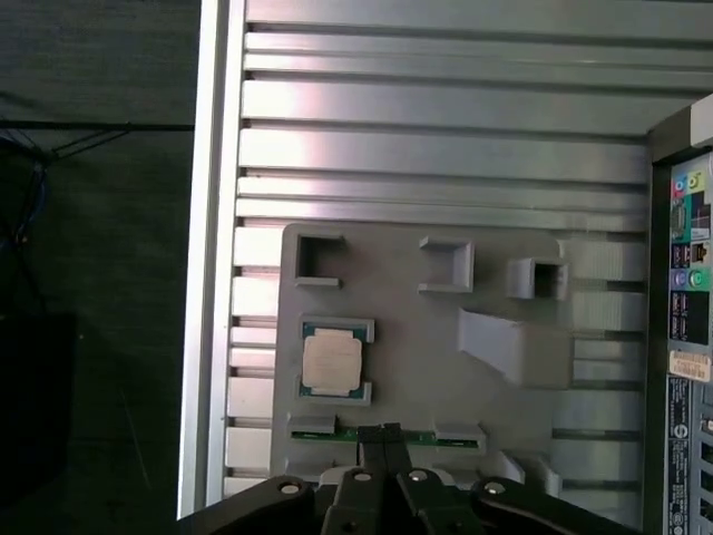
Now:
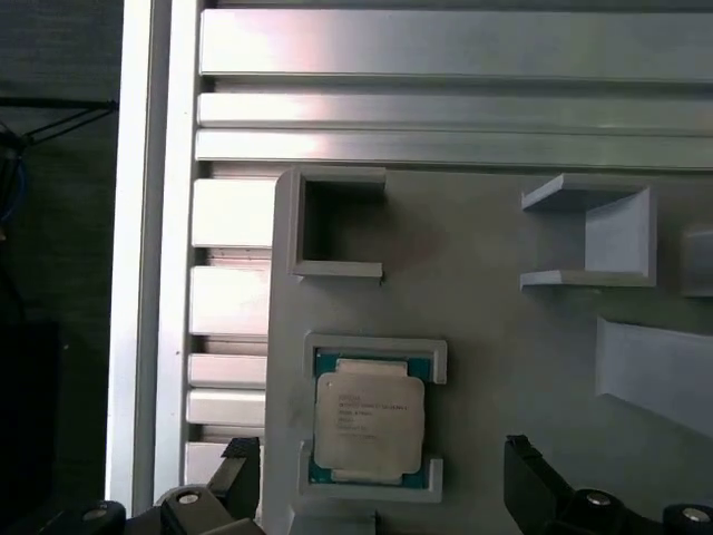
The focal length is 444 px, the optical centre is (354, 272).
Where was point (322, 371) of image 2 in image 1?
[307, 335]
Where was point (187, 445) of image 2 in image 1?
[230, 378]
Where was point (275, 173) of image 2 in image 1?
[282, 223]
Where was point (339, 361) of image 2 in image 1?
[316, 330]
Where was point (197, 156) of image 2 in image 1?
[237, 214]
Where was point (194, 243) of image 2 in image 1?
[235, 263]
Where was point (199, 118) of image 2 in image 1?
[238, 192]
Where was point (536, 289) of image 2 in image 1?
[426, 292]
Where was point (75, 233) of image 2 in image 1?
[90, 236]
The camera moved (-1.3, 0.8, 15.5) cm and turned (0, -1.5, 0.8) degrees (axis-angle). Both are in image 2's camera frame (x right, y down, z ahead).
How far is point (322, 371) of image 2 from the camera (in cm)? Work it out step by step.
Same point in image 1: (307, 335)
Lens distortion: small
With the camera's turn undone = (307, 335) rotated by (0, 1.5, -0.8) degrees = (320, 335)
Shift in y = 335 − 371 = -36 px
Pixels from centre = 335 − 272 = 63 px
Depth = (focal length × move down − pixels from centre × move ahead) / shift = (444 × 0.8 − 63 × 15.5) / (-36) = (355.2 − 976.5) / (-36) = -621.3 / (-36) = 17.3 cm
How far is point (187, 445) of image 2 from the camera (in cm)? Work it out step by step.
Same point in image 1: (230, 378)
Lens distortion: small
With the camera's turn undone = (230, 378) rotated by (0, 1.5, -0.8) degrees = (244, 379)
Shift in y = 379 − 445 = -66 px
Pixels from centre = 379 − 272 = 107 px
Depth = (focal length × move down − pixels from centre × move ahead) / shift = (444 × 0.8 − 107 × 15.5) / (-66) = (355.2 − 1658.5) / (-66) = -1303.3 / (-66) = 19.7 cm
